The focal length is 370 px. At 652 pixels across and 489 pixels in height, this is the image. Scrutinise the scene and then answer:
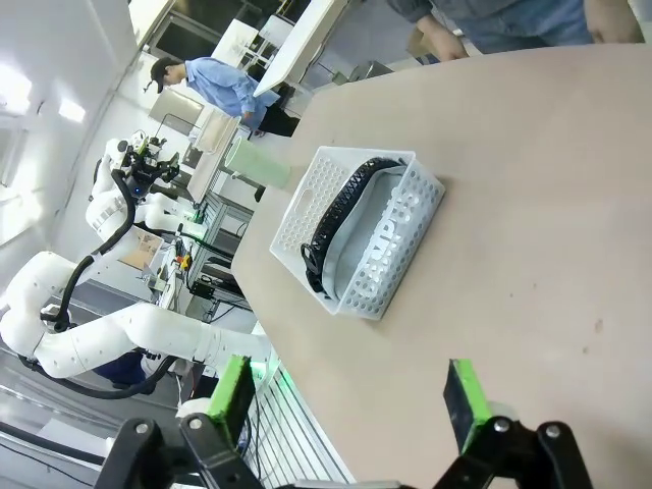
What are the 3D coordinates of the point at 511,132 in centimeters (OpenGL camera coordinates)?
(22.1, 14.3, -38.8)

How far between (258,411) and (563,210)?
2.776 ft

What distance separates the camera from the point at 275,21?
3317 mm

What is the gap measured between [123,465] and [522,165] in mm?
420

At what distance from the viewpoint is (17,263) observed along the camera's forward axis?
3.08 metres

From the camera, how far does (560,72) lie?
0.34 metres

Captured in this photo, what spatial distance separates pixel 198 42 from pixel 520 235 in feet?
18.55

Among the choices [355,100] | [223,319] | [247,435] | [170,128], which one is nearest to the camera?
[355,100]

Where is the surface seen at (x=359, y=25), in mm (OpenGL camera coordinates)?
(315, 2220, -3144)

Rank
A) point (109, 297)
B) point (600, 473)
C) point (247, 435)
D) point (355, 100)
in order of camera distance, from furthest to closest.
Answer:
point (109, 297) → point (247, 435) → point (355, 100) → point (600, 473)

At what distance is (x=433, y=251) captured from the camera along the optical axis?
433 mm

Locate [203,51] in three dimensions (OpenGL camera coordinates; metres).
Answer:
(-1.827, 2.969, -4.688)

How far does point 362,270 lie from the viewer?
1.401 feet

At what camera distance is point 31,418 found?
2.20 meters

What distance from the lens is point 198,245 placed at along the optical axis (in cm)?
214.8

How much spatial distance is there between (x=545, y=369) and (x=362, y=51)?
3.19 m

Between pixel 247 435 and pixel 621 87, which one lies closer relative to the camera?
pixel 621 87

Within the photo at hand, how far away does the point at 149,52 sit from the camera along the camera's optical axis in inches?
172.54

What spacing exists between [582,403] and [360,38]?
11.482 feet

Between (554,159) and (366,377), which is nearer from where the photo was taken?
(554,159)

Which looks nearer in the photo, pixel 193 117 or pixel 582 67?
pixel 582 67

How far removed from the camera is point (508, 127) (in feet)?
1.29

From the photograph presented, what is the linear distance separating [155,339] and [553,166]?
33.38 inches
